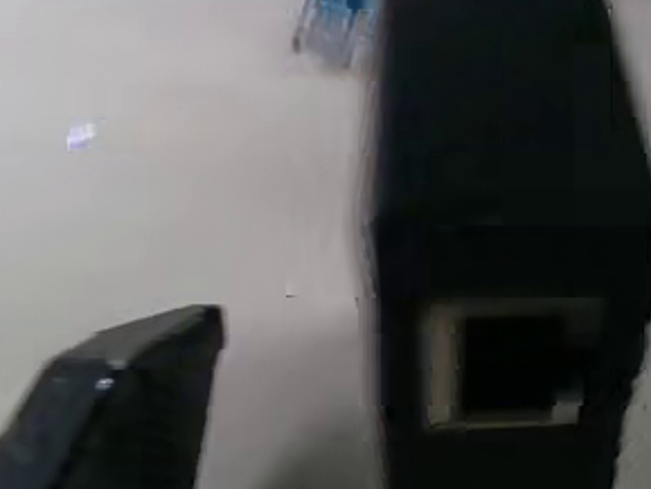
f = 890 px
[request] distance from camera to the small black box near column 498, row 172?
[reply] 6.2 cm
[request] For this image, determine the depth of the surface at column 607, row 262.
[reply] 5.8 cm
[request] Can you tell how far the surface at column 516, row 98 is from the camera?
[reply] 6.6 cm
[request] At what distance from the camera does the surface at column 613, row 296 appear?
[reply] 6.0 cm
